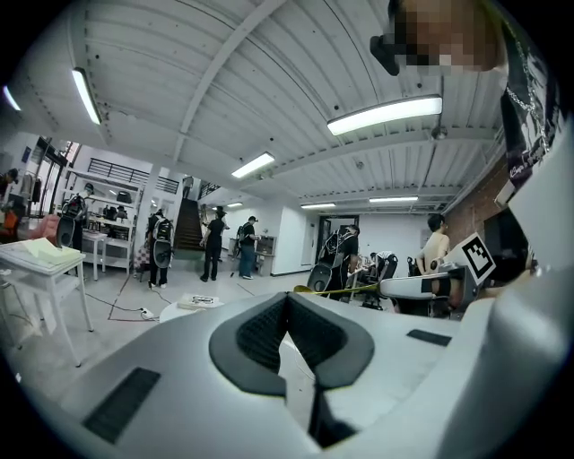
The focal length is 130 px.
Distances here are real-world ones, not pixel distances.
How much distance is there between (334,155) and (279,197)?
9.270 ft

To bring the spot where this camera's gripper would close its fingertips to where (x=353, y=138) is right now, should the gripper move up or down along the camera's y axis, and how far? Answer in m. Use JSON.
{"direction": "up", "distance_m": 1.482}

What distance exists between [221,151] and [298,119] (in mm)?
1719

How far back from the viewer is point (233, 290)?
2.725m

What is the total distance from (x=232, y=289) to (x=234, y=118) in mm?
3272

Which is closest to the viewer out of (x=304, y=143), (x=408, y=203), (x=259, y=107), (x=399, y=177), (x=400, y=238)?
(x=259, y=107)

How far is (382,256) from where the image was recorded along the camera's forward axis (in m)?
2.728

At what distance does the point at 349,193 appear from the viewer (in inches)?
151.99

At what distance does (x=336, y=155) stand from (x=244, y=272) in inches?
141.16

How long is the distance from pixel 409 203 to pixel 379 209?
1.140 metres

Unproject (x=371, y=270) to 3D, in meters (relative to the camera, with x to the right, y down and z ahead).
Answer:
(2.121, 1.051, 2.907)

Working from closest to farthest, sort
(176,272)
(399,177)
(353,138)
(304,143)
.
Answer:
(353,138) → (304,143) → (399,177) → (176,272)

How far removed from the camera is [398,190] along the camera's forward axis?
9.574 ft

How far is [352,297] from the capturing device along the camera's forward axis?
301.2cm

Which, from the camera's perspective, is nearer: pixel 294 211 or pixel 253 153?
pixel 253 153

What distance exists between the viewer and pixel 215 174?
3708mm

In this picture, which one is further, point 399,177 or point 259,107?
point 399,177

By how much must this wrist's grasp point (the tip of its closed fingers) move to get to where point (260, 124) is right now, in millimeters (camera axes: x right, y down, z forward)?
(-390, -1664, 1675)

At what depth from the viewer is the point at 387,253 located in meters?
2.704

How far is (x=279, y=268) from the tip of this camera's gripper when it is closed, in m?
4.559

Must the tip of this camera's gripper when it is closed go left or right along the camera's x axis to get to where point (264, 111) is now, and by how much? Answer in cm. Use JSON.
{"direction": "left", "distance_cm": 30.2}

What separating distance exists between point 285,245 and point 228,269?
209.3cm

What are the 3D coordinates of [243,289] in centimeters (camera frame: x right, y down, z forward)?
(-96.3, 142.7, 289.8)

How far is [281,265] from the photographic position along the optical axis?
177.95 inches

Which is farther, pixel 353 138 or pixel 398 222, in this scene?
pixel 398 222

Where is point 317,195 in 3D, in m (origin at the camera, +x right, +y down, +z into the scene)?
(1.124, -1.123, 4.635)

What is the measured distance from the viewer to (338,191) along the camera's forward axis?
13.013 feet
